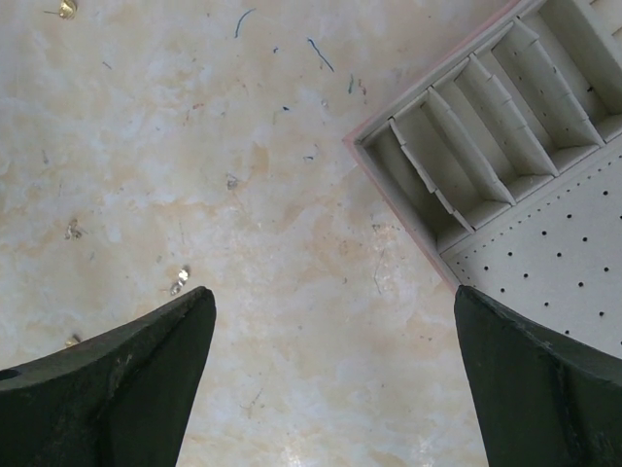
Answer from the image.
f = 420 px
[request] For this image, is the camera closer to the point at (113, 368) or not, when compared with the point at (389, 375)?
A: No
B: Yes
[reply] B
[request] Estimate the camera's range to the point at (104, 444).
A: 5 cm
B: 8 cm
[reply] B
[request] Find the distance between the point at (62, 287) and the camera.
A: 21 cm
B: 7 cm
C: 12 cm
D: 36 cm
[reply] D
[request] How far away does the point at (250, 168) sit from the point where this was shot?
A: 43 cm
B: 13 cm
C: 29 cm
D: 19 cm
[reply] C
